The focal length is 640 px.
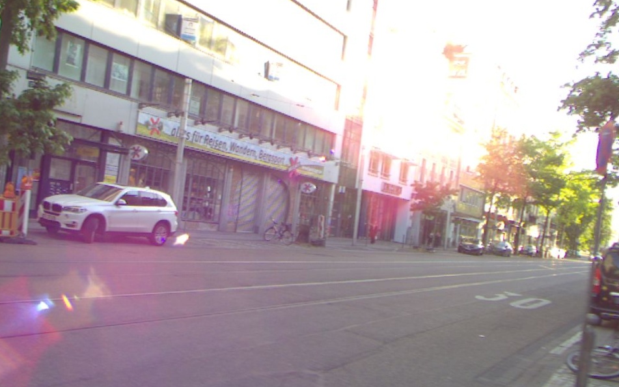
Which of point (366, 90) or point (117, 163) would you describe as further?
point (366, 90)

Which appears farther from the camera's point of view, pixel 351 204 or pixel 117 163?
pixel 351 204

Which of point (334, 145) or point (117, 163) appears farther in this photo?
point (334, 145)

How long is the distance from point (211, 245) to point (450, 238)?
47.1 m

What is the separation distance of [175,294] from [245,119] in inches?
1182

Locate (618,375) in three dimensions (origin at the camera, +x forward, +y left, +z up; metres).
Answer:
(8.12, -3.68, -2.11)

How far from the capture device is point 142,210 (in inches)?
771

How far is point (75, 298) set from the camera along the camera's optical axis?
8.53m

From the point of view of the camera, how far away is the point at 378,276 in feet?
63.3

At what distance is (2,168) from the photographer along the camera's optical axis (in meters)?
17.4

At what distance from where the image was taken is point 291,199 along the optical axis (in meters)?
38.8

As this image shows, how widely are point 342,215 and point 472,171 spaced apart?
2944 cm

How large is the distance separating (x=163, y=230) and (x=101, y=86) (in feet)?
25.1

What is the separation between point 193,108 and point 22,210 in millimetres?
14620

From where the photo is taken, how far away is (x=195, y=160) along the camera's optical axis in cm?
3059

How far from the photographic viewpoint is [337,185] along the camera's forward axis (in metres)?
45.7

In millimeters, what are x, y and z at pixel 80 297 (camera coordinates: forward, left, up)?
(8686, 3212, -1395)

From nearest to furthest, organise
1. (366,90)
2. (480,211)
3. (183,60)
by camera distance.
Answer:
(183,60), (366,90), (480,211)

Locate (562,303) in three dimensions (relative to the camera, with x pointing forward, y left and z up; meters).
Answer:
(19.56, -7.29, -3.09)

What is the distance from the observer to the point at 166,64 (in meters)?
27.2

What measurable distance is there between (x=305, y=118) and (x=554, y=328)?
1037 inches

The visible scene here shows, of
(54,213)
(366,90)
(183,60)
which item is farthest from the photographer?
(366,90)

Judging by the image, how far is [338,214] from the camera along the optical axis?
47230 mm
